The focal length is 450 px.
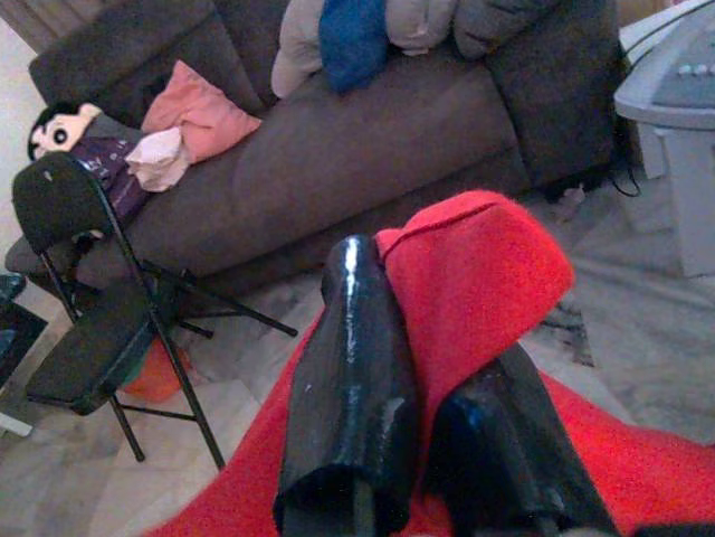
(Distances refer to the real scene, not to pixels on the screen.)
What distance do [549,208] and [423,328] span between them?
1149 millimetres

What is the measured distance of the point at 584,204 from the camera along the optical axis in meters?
1.05

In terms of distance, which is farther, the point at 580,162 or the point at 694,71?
the point at 580,162

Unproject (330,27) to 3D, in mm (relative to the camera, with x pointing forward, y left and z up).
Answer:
(977, 56, 507)

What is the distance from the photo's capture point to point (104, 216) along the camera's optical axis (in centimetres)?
99.8

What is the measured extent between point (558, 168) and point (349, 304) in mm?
1073

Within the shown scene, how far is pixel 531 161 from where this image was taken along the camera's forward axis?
100.4 centimetres

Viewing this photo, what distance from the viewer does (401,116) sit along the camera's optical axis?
0.96m

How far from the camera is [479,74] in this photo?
892 millimetres

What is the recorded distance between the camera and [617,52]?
33.17 inches

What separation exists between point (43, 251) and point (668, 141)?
1.35 metres

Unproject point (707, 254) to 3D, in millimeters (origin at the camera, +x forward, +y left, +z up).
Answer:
(782, -616, 11)

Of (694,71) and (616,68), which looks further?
(616,68)

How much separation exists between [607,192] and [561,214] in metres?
0.11

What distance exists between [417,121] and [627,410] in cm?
66.9

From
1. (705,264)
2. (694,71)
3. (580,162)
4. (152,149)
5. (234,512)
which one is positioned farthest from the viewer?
(152,149)

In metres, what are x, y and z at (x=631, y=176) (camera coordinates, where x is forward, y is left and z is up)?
(1.012, -0.624, 0.192)

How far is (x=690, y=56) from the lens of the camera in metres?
0.61

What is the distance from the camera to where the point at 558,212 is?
1.06 m

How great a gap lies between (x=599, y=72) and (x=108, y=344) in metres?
1.15

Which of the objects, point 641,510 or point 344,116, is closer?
point 641,510

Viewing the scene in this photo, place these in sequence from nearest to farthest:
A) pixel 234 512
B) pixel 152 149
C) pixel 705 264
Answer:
pixel 234 512
pixel 705 264
pixel 152 149

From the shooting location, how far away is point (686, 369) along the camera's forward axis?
752 mm
